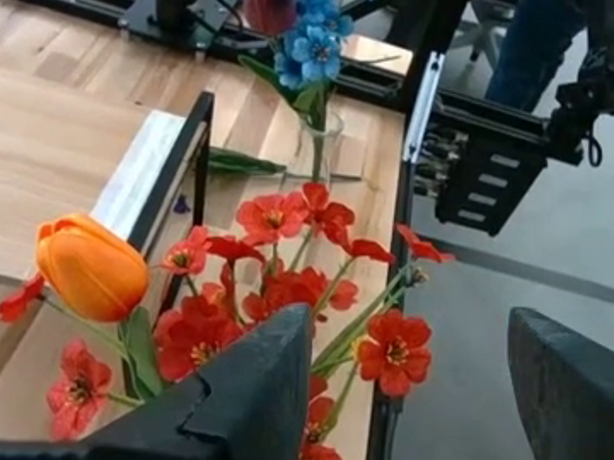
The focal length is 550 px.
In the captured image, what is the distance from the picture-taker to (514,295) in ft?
5.580

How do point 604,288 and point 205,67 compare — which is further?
point 604,288

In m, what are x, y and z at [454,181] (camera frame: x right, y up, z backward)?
(0.238, 0.078, -0.871)

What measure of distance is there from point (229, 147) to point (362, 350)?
0.528m

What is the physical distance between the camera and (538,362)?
3.41 inches

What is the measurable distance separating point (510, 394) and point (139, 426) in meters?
1.592

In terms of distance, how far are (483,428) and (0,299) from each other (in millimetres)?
1239

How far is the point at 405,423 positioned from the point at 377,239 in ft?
2.914

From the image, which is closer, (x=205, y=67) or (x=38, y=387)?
(x=38, y=387)

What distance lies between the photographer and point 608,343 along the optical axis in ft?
5.390

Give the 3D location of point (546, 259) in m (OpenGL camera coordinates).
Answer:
(0.826, -0.103, -1.824)

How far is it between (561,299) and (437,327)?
18.90 inches

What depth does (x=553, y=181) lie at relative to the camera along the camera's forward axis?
2.107 m

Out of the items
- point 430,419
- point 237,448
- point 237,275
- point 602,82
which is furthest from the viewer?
point 430,419

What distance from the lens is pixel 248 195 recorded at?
2.166ft

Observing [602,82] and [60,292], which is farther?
[602,82]

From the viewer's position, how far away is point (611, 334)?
65.58 inches

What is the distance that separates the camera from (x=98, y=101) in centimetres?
49.5

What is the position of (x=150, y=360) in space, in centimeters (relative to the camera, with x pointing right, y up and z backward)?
(-6.5, -5.5, -23.9)

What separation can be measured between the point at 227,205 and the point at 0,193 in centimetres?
26.4

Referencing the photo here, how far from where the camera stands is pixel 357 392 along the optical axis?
51.6 cm

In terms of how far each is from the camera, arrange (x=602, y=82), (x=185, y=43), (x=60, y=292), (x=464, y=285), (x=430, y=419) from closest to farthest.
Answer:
1. (x=60, y=292)
2. (x=602, y=82)
3. (x=185, y=43)
4. (x=430, y=419)
5. (x=464, y=285)

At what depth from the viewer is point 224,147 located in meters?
0.708
